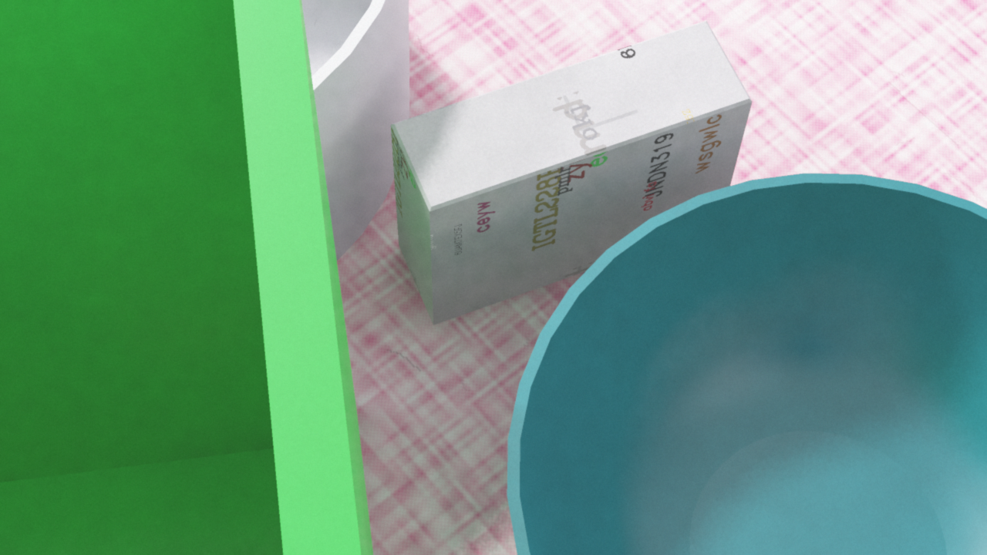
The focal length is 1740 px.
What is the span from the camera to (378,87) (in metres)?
0.470

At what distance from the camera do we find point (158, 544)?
47.1cm

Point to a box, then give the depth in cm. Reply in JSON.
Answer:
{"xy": [561, 166], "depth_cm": 45.4}

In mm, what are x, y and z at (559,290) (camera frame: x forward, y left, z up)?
(512, -19, -4)

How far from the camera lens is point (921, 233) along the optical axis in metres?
0.469

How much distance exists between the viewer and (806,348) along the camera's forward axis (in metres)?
0.489

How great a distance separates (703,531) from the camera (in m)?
0.474

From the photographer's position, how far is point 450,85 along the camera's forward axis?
0.545m

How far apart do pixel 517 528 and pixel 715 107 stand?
0.127 m

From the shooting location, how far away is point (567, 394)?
1.488ft

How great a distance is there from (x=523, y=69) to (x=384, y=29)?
103 millimetres

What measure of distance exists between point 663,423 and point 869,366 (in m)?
0.061

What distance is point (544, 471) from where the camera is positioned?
442mm

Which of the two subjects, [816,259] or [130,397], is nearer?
[130,397]

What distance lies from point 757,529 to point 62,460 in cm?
18.9

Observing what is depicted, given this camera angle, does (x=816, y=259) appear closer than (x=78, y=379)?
No

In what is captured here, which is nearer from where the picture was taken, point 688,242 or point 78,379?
point 78,379

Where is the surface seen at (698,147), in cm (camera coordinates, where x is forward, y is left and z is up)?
(47.5, -5.6, 3.5)
